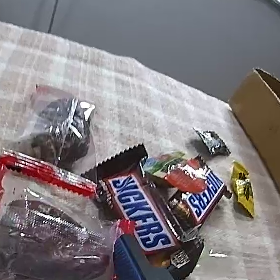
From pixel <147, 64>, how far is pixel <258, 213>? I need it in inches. 22.7 in
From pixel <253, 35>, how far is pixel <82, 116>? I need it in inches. 28.2 in
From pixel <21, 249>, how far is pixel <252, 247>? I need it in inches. 7.1 in
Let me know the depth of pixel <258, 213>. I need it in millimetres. 247 mm
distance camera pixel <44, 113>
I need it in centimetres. 16.4 cm
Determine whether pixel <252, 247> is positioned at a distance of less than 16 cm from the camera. No
